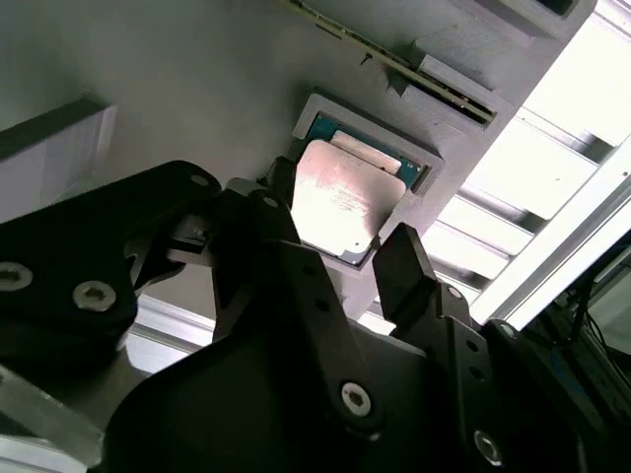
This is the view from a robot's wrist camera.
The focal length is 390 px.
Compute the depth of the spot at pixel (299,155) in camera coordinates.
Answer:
15.9 cm
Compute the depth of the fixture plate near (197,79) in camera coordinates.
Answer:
14.8 cm
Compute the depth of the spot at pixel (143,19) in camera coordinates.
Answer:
13.8 cm
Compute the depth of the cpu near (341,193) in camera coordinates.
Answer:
15.5 cm
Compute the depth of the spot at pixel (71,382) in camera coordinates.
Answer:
6.1 cm
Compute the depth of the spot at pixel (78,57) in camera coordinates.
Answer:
14.5 cm
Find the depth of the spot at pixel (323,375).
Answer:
6.5 cm
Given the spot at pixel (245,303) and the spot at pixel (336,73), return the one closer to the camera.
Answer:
The spot at pixel (245,303)
